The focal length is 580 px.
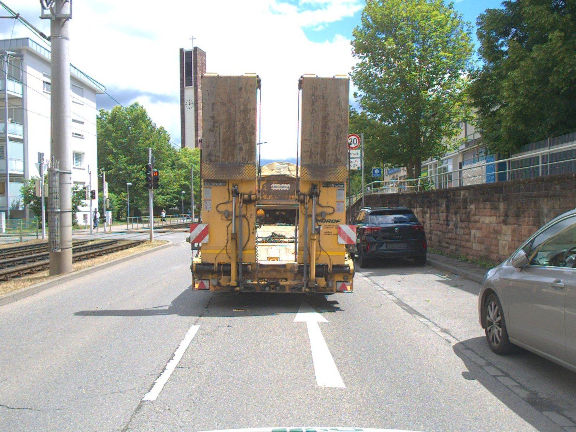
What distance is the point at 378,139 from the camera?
25.9 metres

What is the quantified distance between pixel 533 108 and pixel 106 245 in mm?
19362

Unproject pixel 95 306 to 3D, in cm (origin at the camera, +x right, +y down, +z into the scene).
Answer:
(-303, 136, 915)

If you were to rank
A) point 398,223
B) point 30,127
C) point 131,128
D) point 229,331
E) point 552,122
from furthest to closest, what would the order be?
point 131,128
point 30,127
point 552,122
point 398,223
point 229,331

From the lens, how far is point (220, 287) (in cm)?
915

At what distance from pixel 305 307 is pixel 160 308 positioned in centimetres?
227

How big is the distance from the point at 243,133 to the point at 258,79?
81cm

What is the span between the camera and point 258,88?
883 centimetres

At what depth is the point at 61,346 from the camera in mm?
6541

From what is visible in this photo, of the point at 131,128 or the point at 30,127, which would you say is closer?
the point at 30,127

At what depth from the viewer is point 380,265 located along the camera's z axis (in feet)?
52.4

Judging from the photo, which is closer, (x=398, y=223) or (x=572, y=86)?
(x=398, y=223)

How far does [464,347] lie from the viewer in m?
6.65

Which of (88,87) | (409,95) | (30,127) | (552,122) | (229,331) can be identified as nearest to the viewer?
(229,331)

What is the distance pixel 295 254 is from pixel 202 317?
1.97 meters

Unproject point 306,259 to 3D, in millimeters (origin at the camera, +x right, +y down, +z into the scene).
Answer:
(279, 632, 8935)

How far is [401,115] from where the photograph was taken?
984 inches

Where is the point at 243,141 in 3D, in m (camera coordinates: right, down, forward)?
(-0.67, -1.07, 8.81)

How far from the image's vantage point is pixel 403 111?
24.0 meters

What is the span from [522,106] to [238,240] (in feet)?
34.6

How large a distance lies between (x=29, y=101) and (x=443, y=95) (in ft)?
109

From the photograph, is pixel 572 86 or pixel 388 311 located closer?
pixel 388 311

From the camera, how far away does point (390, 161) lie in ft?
84.9
